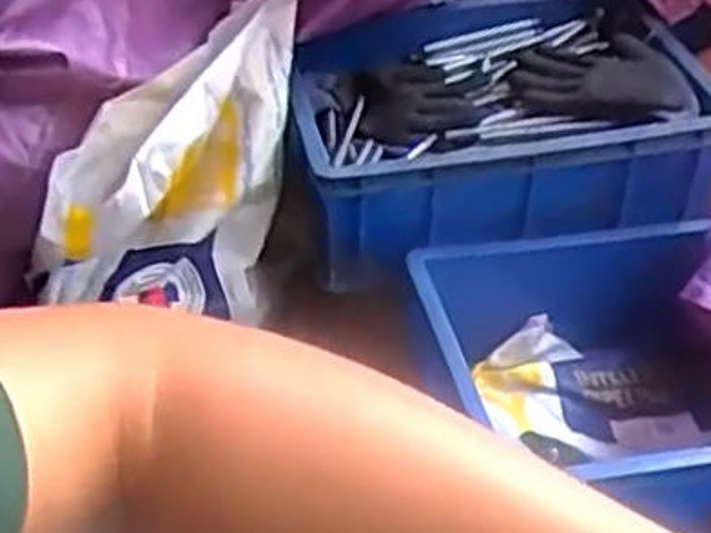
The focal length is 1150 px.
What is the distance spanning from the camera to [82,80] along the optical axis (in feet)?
3.096

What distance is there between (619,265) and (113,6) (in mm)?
537

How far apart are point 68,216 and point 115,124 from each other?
99mm

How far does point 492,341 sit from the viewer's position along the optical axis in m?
1.139

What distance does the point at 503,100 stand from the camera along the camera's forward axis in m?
1.191

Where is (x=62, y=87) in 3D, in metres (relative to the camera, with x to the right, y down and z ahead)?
(-0.244, -0.148, 0.946)

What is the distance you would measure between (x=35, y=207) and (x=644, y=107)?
22.78 inches

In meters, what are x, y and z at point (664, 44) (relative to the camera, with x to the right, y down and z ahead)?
(0.311, -0.224, 1.193)

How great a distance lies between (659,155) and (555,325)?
0.627 ft

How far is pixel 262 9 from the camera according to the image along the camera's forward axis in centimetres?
103.1

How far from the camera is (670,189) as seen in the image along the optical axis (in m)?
1.119

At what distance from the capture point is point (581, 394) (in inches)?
44.46

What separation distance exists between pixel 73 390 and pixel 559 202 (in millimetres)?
771

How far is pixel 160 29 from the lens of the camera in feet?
3.444

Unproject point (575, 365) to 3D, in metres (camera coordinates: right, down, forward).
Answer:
(0.215, 0.098, 1.142)

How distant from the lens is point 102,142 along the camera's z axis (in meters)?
1.001

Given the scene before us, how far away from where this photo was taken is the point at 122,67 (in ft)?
3.142

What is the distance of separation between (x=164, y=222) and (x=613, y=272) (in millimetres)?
437
